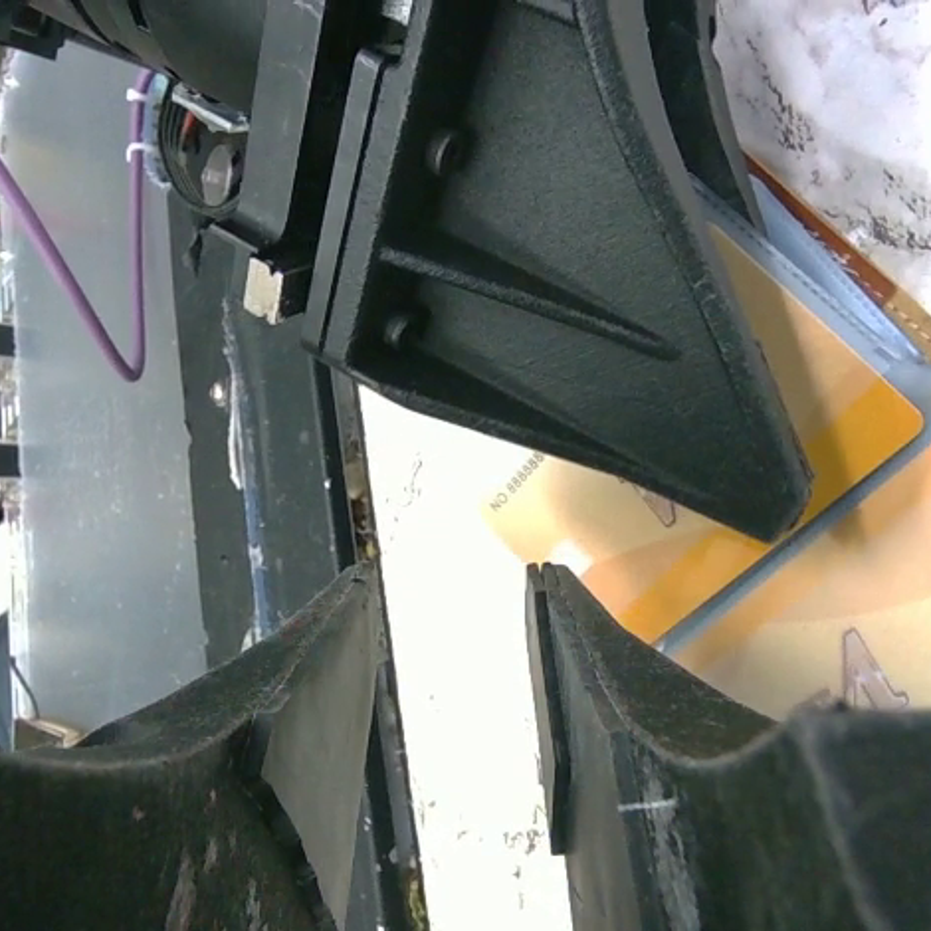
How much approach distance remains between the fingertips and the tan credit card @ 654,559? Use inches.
0.6 in along the approach axis.
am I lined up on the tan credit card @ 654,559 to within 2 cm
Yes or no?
No.
